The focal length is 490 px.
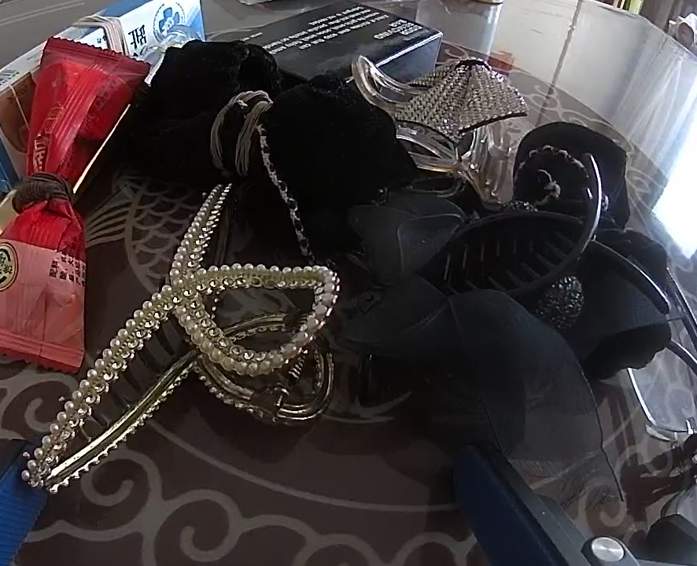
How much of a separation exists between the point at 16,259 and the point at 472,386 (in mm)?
119

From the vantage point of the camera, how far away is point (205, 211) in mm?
126

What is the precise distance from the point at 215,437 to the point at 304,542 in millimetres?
34

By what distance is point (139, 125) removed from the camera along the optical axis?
0.15 metres

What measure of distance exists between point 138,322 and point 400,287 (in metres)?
0.06

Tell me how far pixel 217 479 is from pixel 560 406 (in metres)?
0.08

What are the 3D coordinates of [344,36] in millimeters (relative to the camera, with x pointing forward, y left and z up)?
(193, -3, 108)

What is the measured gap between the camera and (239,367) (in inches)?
3.88

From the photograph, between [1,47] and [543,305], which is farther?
[1,47]

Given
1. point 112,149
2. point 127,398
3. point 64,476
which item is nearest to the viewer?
point 64,476

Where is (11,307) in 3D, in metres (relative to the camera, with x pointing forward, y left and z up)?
(0.108, 0.090, -0.006)

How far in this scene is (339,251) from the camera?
5.31 inches

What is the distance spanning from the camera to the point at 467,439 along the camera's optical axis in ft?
0.37

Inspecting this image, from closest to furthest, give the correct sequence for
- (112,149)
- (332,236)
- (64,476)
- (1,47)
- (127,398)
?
(64,476), (127,398), (332,236), (112,149), (1,47)

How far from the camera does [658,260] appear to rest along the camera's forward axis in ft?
0.38

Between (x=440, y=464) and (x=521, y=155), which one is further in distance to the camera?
(x=521, y=155)

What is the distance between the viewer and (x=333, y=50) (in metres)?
0.18

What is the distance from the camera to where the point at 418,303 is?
103 millimetres

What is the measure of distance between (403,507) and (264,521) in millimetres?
34

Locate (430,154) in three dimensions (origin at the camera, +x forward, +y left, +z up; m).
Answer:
(0.154, -0.028, 0.042)

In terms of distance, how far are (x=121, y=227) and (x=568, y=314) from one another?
13.9 cm

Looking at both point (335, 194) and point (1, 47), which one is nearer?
point (335, 194)

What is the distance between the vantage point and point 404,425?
12.4 centimetres
